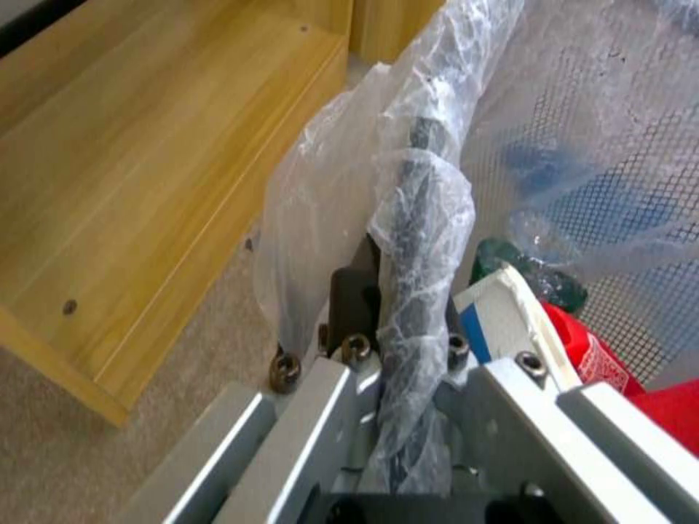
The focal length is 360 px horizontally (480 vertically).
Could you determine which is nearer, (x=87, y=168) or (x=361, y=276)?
(x=361, y=276)

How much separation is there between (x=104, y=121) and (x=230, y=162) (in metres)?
0.176

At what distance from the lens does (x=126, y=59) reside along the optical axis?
0.526 meters

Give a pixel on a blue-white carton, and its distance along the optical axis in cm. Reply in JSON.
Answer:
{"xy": [502, 328], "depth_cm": 15.6}

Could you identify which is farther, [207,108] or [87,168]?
[207,108]

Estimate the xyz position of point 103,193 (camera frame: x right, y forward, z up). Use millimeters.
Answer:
(-299, 427, 66)

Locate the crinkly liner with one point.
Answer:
(416, 219)

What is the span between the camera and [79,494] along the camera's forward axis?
372mm

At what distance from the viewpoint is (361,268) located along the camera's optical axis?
0.121 m

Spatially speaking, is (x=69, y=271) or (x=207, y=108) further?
(x=207, y=108)

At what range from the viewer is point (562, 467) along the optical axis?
6.5cm

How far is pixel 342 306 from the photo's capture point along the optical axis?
11.4 centimetres

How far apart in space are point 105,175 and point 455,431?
48.9 cm

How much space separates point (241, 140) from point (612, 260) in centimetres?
43.8

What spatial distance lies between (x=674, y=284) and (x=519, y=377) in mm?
158

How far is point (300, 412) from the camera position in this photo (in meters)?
0.078

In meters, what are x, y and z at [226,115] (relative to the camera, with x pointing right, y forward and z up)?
(-0.176, 0.506, 0.162)

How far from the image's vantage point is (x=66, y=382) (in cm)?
31.0

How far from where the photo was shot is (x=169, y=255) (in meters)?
0.409
